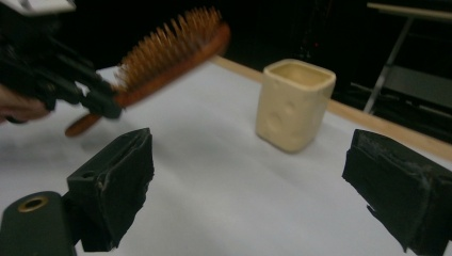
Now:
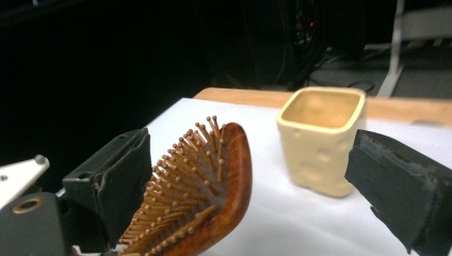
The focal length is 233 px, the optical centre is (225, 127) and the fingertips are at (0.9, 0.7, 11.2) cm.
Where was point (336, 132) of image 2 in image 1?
[305, 90]
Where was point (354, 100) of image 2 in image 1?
[326, 78]
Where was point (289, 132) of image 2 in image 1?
[270, 82]
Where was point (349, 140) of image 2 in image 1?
[312, 100]
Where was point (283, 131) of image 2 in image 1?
[265, 81]
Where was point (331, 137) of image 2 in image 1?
[300, 92]
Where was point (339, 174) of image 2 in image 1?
[296, 129]
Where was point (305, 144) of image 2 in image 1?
[279, 95]
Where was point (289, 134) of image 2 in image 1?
[270, 84]
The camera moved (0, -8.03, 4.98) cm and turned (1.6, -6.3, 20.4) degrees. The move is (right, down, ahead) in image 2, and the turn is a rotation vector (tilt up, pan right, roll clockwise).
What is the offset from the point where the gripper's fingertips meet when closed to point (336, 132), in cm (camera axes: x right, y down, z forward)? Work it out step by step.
Same point in image 1: (305, 90)
Lens distortion: small
Without the rotation = (305, 90) rotated by (-1.6, 6.3, -20.4) degrees = (316, 64)
Parallax in y = 64 − 132 = -68 px
Pixels from centre = 64 − 127 = -63 px
Depth = (focal length × move down − pixels from centre × move ahead) ÷ parallax = (233 × (-8.03) − (-63) × 4.98) ÷ (-68) = (-1870.99 − (-313.74)) ÷ (-68) = -1557.25 ÷ (-68) = 22.9 cm
Right of the camera = (x − centre x) × depth ÷ focal length = (336 − 225) × 22.9 ÷ 233 = 10.9 cm
Down from the camera = (y − centre y) × depth ÷ focal length = (132 − 127) × 22.9 ÷ 233 = 0.5 cm
Offset = (right, down, depth) − fingertips = (10.9, 0.5, 22.9) − (0.9, 0.7, 11.2) = (10.0, -0.2, 11.7) cm
Would the fingertips close on that exact spot? no
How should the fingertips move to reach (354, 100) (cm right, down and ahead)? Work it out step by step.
Same point in image 1: (326, 78)
Lens distortion: small
Without the rotation = (326, 78) rotated by (-1.6, 6.3, -20.4) degrees = (333, 44)
Parallax in y = 44 − 100 = -56 px
Pixels from centre = 44 − 127 = -83 px
Depth = (focal length × move down − pixels from centre × move ahead) ÷ parallax = (233 × (-8.03) − (-83) × 4.98) ÷ (-56) = (-1870.99 − (-413.34)) ÷ (-56) = -1457.65 ÷ (-56) = 26.0 cm
Right of the camera ≈ 14.5 cm
Down from the camera ≈ -3.0 cm
Offset = (right, down, depth) − fingertips = (14.5, -3.0, 26.0) − (0.9, 0.7, 11.2) = (13.6, -3.7, 14.8) cm
Would the fingertips close on that exact spot? no
